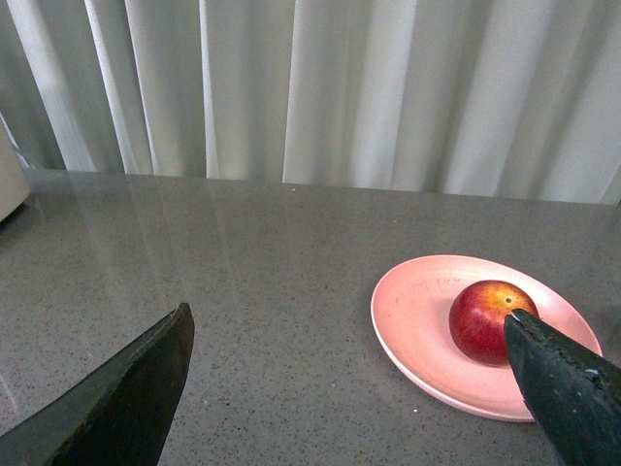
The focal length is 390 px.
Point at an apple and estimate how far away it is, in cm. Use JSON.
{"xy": [485, 318], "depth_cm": 35.4}
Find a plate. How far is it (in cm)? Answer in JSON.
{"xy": [417, 321], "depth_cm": 43.1}
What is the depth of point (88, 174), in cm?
78.9
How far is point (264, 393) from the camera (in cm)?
35.7
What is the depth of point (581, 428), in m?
0.075
